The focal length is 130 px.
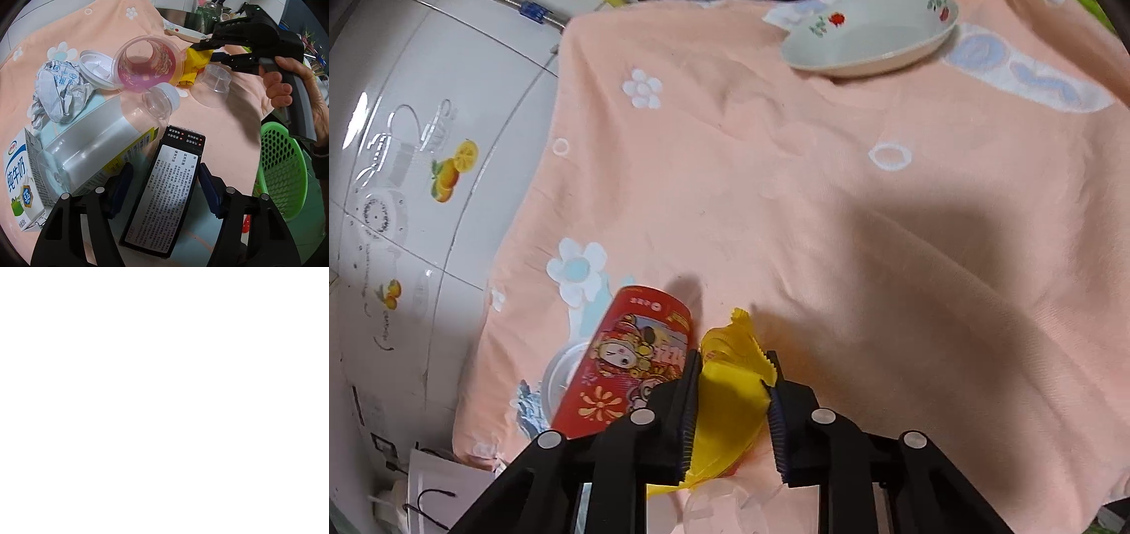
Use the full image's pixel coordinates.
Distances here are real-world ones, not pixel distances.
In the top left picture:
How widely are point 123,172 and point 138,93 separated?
12.0 centimetres

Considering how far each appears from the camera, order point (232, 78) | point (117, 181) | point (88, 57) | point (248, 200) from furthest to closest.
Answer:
1. point (232, 78)
2. point (88, 57)
3. point (117, 181)
4. point (248, 200)

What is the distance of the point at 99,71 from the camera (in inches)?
6.20

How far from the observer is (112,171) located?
102mm

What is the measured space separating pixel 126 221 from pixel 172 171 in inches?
2.65

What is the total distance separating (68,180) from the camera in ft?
0.33

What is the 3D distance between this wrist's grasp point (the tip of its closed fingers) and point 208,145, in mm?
59

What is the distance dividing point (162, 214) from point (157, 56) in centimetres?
22.5

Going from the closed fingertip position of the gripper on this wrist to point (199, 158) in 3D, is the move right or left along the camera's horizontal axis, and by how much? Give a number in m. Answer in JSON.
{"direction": "right", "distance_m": 0.032}

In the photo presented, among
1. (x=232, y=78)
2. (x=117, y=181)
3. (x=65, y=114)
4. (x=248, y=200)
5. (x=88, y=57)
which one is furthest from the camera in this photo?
(x=232, y=78)

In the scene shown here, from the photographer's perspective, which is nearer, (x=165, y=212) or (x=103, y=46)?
(x=165, y=212)

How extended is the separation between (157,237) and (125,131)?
0.380ft

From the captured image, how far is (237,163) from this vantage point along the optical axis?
5.45 inches

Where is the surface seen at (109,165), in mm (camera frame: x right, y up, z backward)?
(-44, -26, -91)

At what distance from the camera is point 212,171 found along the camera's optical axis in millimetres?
131

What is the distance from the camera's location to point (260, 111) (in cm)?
20.9

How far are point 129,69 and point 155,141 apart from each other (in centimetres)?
13.3

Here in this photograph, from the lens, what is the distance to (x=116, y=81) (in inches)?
5.79

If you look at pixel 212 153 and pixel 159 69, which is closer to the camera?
pixel 212 153

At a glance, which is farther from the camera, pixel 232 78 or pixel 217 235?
pixel 232 78

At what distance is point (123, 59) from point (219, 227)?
0.24m

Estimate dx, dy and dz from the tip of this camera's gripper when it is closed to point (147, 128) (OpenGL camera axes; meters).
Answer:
(-0.021, 0.040, -0.019)

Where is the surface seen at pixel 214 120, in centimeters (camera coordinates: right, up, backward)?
(7.0, 1.7, -17.0)

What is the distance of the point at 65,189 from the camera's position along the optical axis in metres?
0.10

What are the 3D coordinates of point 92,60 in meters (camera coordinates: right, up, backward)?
(-0.120, 0.118, -0.158)

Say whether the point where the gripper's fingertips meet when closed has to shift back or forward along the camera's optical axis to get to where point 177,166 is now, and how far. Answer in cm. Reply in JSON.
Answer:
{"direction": "back", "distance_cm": 2.1}

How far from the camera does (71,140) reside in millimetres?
105
